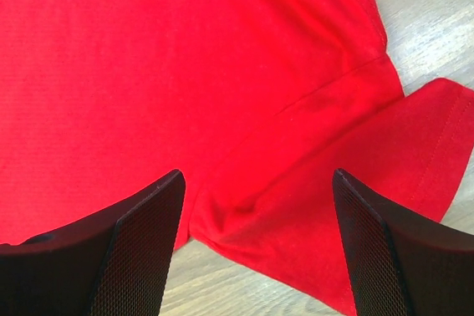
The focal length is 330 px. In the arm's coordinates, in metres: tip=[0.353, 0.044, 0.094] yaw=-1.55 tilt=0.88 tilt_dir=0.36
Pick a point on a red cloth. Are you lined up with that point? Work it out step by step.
Red cloth: pixel (220, 57)
Where the gripper would land if lowered vertically: (303, 156)
Offset right in the image ≈ -0.063 m
Offset up in the image ≈ 0.069 m
Image right, in the arm's axes = (cos(yaw), sin(yaw)) = (cos(-1.55), sin(-1.55)) = (0.021, -1.000)
Image up, in the arm's axes = (-sin(yaw), cos(yaw)) = (1.000, 0.021)
Move = offset right × image right + offset up × image up = -0.063 × (0.021, -1.000) + 0.069 × (1.000, 0.021) = (0.068, 0.064) m
Target = tip + move = (0.353, 0.044) + (0.068, 0.064) = (0.421, 0.108) m
Distance to move = √(0.068² + 0.064²) = 0.093 m
Lined up (within 0.02 m)? 0.093 ≥ 0.02, so no
